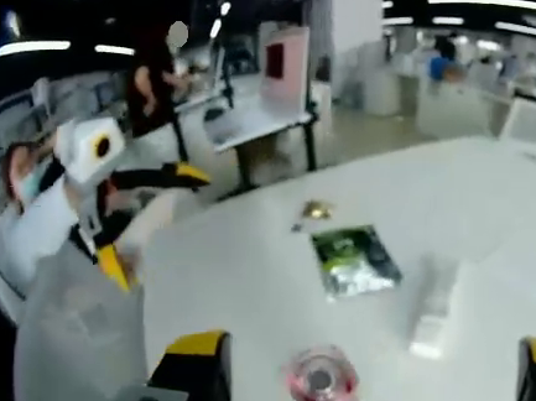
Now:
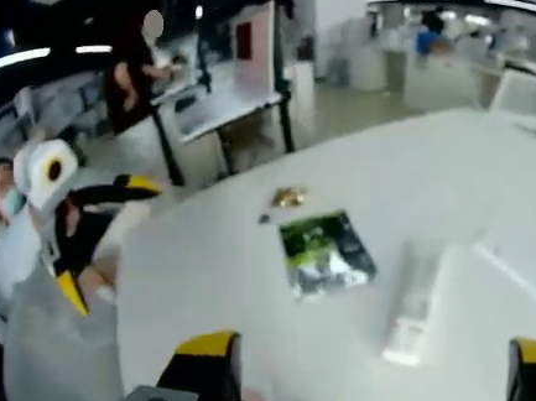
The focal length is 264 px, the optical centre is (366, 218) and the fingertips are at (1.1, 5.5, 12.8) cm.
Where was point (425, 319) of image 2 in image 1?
[446, 319]
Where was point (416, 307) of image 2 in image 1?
[438, 308]
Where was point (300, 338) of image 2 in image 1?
[332, 333]
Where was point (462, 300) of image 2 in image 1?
[476, 307]
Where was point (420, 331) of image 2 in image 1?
[441, 328]
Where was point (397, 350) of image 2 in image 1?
[422, 343]
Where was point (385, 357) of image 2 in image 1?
[411, 349]
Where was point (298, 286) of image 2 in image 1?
[332, 289]
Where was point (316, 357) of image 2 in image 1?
[348, 349]
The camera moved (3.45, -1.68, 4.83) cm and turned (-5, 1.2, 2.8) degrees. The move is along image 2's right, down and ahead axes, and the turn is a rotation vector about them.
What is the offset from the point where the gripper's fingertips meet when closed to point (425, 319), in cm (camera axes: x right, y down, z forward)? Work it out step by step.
Match in image 1: (446, 319)
Lens distortion: too large to triangulate
Estimated depth ≈ 27.3 cm
Right of the camera ≈ 6.5 cm
Down from the camera ≈ 11.2 cm
From the fingertips = (right, down, depth) - fingertips = (6.5, 11.2, 27.3) - (1.1, 5.5, 12.8) = (5.4, 5.7, 14.5) cm
Is that point where the fingertips would close? no
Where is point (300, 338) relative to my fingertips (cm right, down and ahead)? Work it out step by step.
Match in image 1: (332, 333)
Lens distortion: too large to triangulate
Estimated depth ≈ 28.0 cm
Right of the camera ≈ -7.8 cm
Down from the camera ≈ 14.2 cm
From the fingertips = (right, down, depth) - fingertips = (-7.8, 14.2, 28.0) - (1.1, 5.5, 12.8) = (-8.9, 8.7, 15.2) cm
Is that point where the fingertips would close? no
